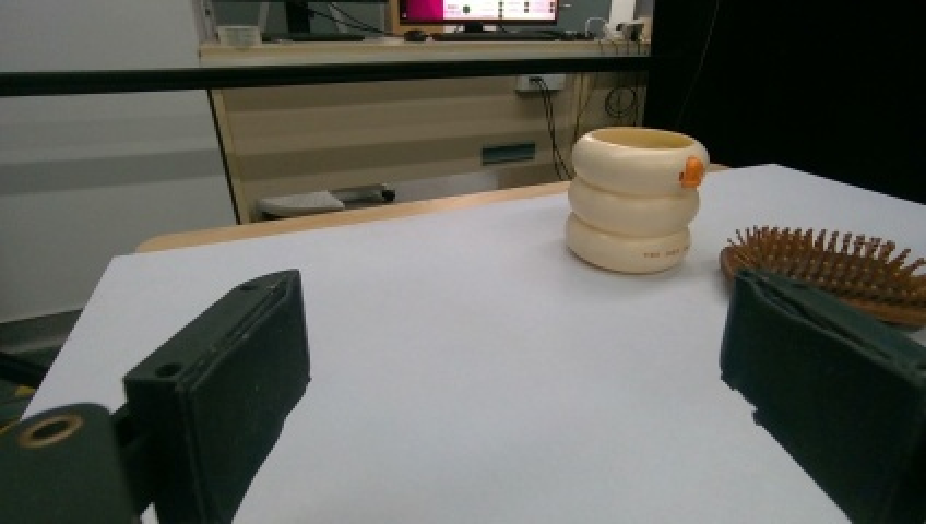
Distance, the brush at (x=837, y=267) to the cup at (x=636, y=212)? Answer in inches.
6.0 in

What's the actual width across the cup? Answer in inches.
3.9 in

